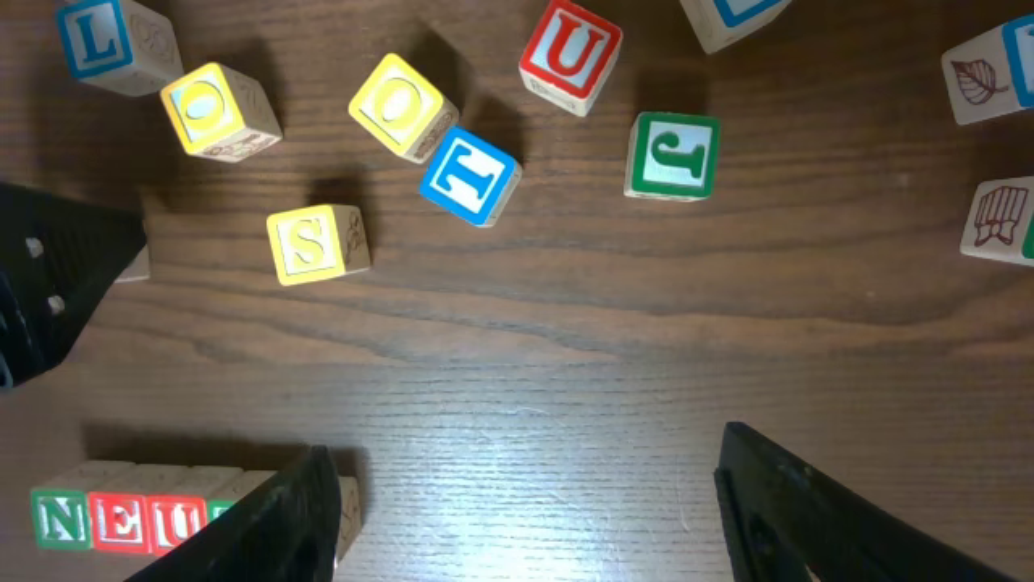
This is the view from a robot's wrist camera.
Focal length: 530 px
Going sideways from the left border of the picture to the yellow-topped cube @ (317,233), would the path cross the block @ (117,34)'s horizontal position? yes
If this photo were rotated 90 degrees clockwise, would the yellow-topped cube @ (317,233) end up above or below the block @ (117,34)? below
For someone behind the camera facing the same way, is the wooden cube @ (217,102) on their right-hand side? no
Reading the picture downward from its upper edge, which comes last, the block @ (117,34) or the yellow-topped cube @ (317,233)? the yellow-topped cube
